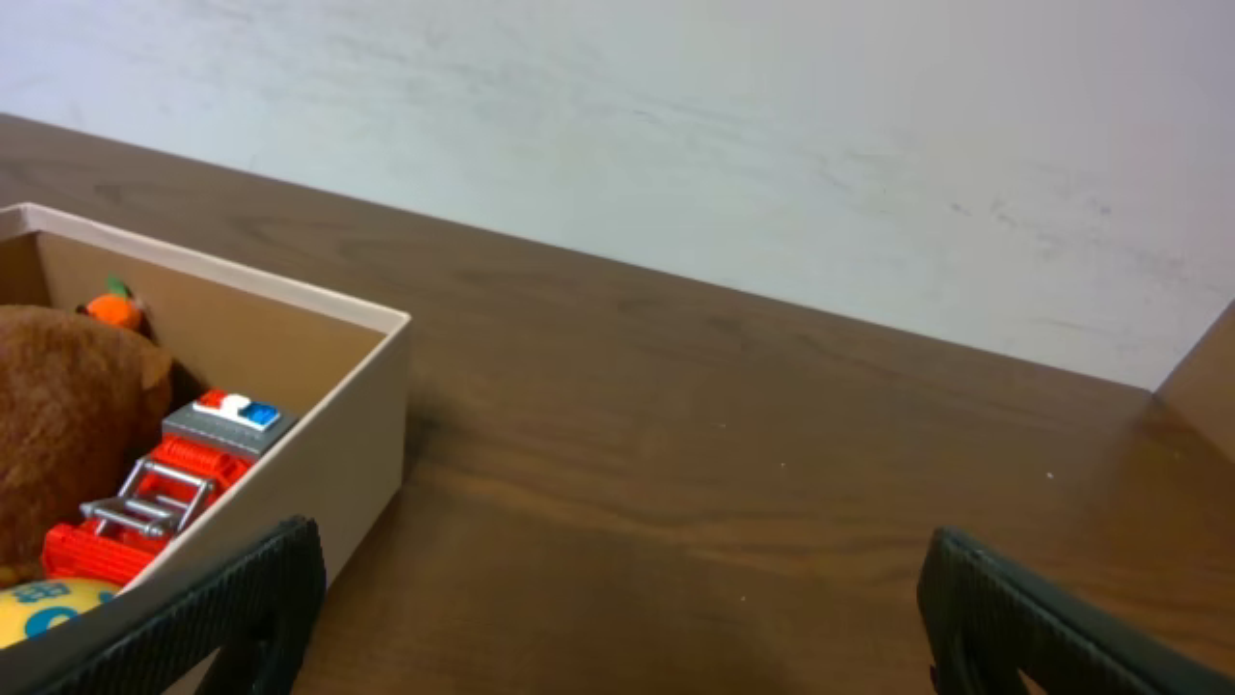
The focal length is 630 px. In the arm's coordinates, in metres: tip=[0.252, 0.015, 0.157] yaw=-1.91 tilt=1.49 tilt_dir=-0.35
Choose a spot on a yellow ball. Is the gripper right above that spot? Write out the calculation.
Yellow ball: pixel (41, 605)
Where the gripper would land: below the image
Error right in the image: about -0.152 m
Error up in the image: about 0.055 m
Image right, in the arm's axes = (cos(yaw), sin(yaw)) = (cos(-1.91), sin(-1.91)) = (-0.333, -0.943)
Image up, in the arm's axes = (-sin(yaw), cos(yaw)) = (0.943, -0.333)
Move = error right * image right + error up * image up = -0.152 * (-0.333, -0.943) + 0.055 * (0.943, -0.333) = (0.102, 0.125) m
New position = tip + move = (0.252, 0.015) + (0.102, 0.125) = (0.354, 0.140) m
Distance to move = sqrt(0.102^2 + 0.125^2) = 0.161 m
Lined up (within 0.02 m)? 0.161 >= 0.02, so no
